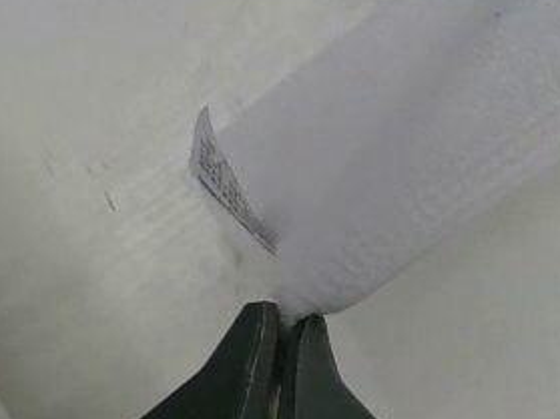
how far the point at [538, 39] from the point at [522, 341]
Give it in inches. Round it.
4

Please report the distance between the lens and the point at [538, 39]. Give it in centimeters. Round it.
21

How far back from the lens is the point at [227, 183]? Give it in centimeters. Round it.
25

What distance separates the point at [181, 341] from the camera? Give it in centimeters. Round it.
26

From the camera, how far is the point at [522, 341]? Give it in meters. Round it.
0.25

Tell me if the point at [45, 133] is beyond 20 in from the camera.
no

